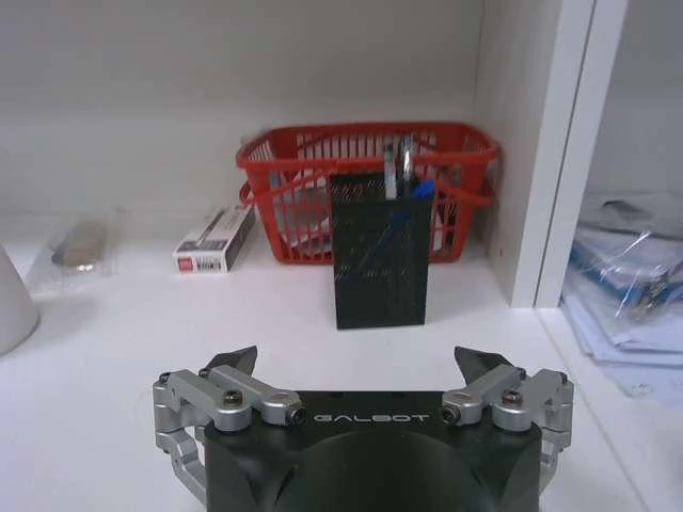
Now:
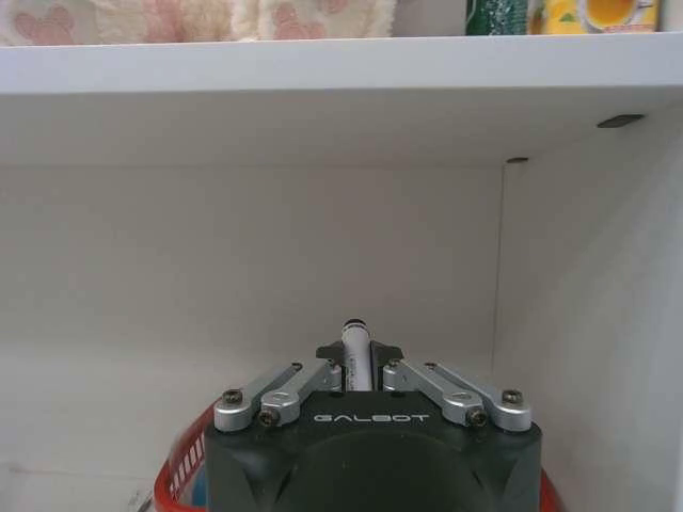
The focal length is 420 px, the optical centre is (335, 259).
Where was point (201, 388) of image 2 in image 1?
[247, 134]
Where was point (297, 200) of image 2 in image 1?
out of view
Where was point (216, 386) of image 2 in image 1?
[259, 132]
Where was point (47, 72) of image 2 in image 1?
out of view
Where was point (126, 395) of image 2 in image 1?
[191, 145]
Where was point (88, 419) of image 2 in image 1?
[165, 168]
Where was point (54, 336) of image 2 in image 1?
[126, 101]
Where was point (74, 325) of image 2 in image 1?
[140, 91]
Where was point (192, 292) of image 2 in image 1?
[231, 51]
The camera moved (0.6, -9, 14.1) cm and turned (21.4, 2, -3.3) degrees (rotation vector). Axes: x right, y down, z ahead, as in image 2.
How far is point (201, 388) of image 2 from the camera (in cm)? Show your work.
Match in image 1: (247, 134)
Lens distortion: small
Without the rotation = (247, 134) rotated by (-21.4, -2, 3.3) degrees = (238, 289)
Shift in y = 289 - 388 = -99 px
Pixels from centre = 289 - 259 = 30 px
Depth = (focal length * move down - pixels from centre * move ahead) / shift = (420 * (-9) - 30 * 14.1) / (-99) = (-3780 - 423) / (-99) = -4203 / (-99) = 42.5 cm
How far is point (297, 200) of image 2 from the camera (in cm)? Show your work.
Match in image 1: out of view, so can't triangulate
Depth by eye ~ 38.6 cm
